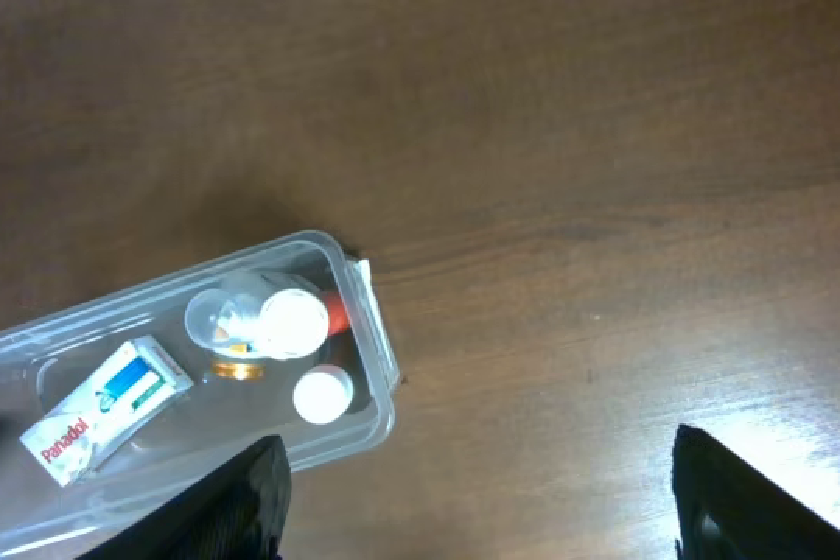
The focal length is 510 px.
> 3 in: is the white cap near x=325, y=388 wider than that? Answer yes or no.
No
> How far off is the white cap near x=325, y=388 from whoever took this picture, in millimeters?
278
